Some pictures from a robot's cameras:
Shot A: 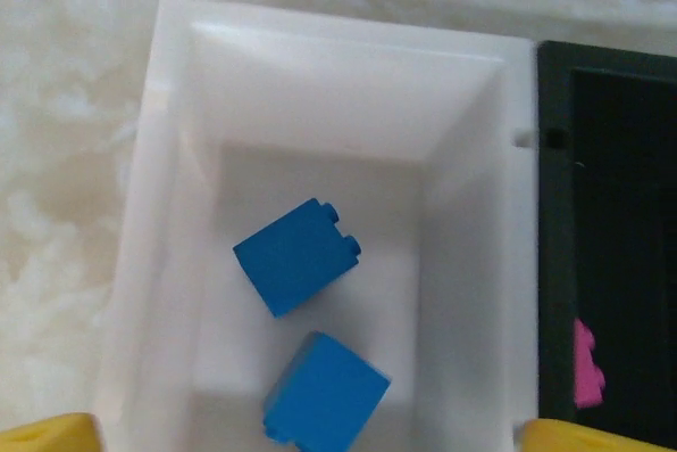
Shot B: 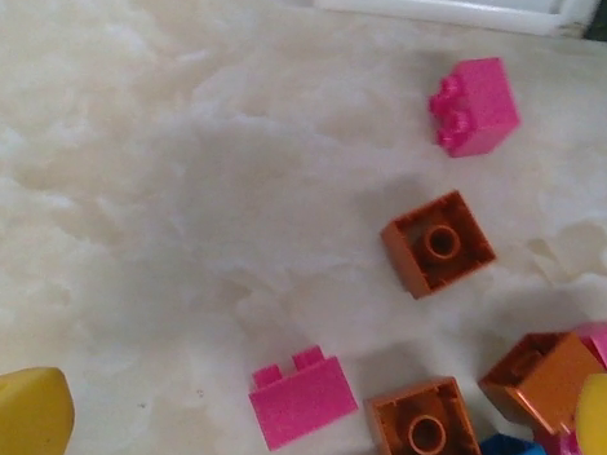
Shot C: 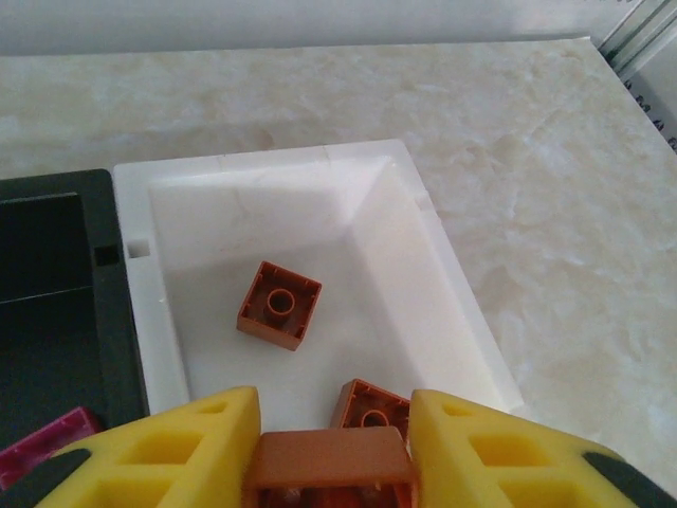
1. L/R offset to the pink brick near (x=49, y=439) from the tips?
Left by 10.6cm.
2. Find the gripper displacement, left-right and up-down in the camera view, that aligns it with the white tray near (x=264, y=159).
Left by 2.8cm; up by 3.4cm.
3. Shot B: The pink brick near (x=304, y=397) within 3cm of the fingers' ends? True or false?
False.
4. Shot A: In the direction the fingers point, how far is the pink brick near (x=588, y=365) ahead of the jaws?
Approx. 7.1cm.
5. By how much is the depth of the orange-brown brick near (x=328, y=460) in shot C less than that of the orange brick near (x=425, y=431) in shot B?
9.9cm.
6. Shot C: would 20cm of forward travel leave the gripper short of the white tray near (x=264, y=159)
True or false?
False.
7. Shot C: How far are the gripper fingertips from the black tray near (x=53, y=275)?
Approx. 15.2cm.
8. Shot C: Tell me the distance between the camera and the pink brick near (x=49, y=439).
Approx. 15.3cm.
